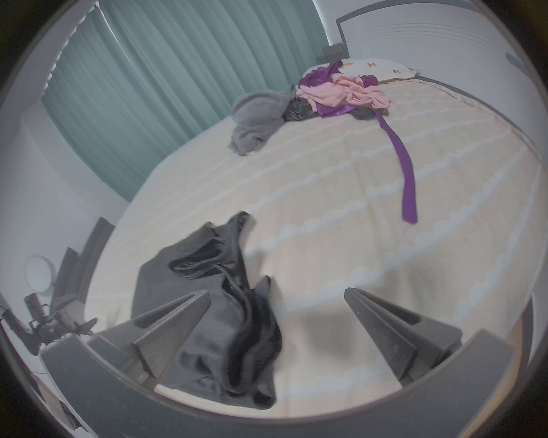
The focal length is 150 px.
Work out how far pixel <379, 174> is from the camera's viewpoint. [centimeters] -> About 16.9 centimeters from the camera.
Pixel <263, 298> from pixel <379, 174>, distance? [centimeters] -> Close to 20.7 centimeters.
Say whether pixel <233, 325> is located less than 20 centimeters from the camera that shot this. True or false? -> true
